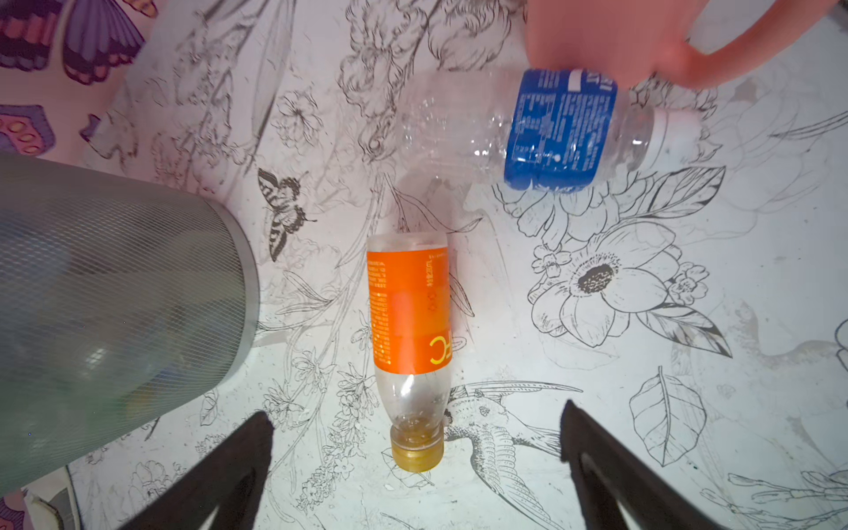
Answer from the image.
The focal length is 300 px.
If someone meant to list the blue-label bottle at column 557, row 129 and the orange-label bottle at column 409, row 312 from left to right but mistakenly went right to left, which would they name first, the blue-label bottle at column 557, row 129 or the orange-label bottle at column 409, row 312?
the blue-label bottle
Is less or more of the blue-label bottle at column 557, row 129 found on the photo's left half than on its right half?
less
If the photo were a map with north at the top, would the blue-label bottle at column 557, row 129 be north of the orange-label bottle at column 409, row 312?
yes
